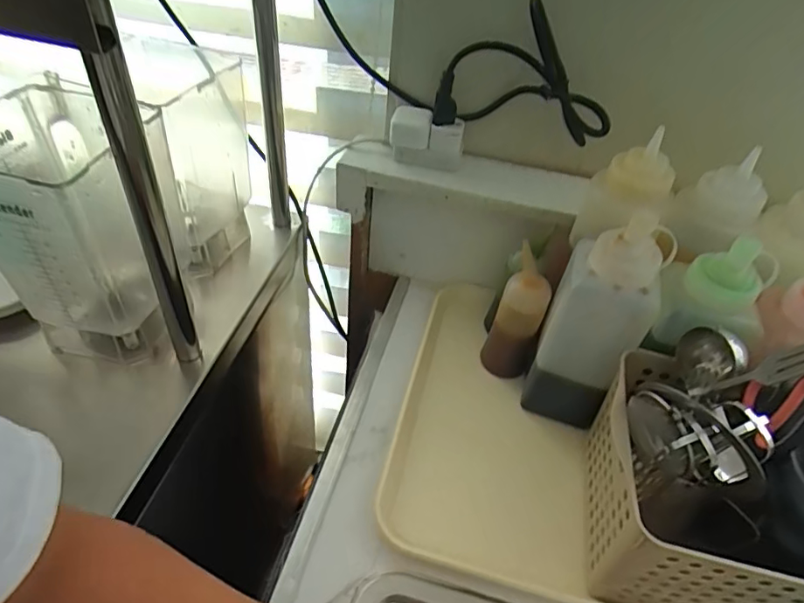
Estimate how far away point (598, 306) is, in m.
0.476
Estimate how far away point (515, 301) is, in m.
0.555
